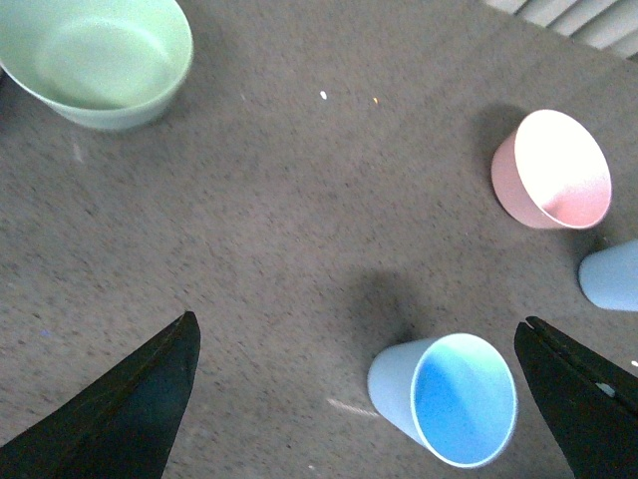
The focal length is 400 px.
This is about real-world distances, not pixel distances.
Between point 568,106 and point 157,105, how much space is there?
458 mm

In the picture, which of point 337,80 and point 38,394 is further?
point 337,80

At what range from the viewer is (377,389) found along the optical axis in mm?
276

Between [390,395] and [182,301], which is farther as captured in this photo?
[182,301]

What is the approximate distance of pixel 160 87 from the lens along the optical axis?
0.297 m

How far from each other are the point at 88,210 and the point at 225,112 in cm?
12.9

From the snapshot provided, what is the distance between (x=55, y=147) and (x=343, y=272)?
22.7 cm

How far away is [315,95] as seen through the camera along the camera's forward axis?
35.8 centimetres

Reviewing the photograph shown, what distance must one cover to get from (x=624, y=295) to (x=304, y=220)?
11.59 inches

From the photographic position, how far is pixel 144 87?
0.985ft

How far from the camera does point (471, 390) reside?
0.879 ft

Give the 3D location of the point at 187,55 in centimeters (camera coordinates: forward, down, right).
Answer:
(27.2, -13.1, -9.0)

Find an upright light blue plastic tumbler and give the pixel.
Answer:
(449, 400)

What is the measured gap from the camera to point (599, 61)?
0.512 meters

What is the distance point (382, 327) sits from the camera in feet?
1.041

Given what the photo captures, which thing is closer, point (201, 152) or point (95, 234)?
point (95, 234)

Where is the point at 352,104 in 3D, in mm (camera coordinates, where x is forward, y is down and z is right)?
(369, -131, 31)

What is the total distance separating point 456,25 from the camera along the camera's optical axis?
44.6cm
